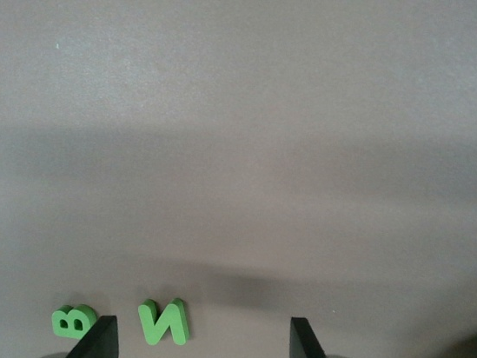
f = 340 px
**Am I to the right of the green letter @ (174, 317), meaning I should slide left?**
yep

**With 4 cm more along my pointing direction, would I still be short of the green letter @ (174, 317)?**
yep

